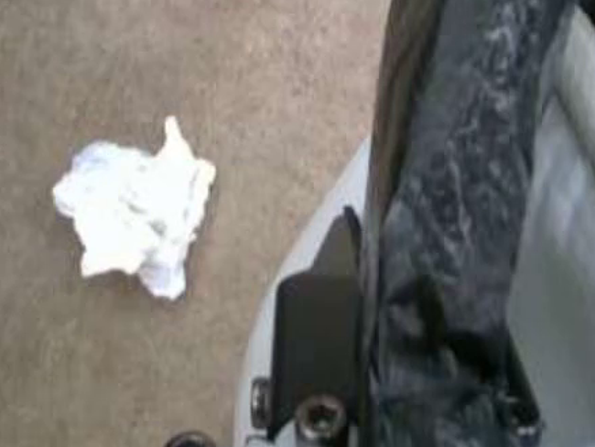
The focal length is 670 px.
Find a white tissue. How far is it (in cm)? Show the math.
Position in the image: (135, 204)
Edge pixels: (61, 179), (203, 217)
Size in pixels = √((203 − 61)² + (217 − 179)²) = 147 px
Physical size ≈ 9.2 cm
Distance = focal length × physical size ÷ size in pixels = 670 × 9.2 ÷ 147 = 41.9 cm
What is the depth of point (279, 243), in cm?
47.4
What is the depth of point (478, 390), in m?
0.08
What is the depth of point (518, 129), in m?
0.09
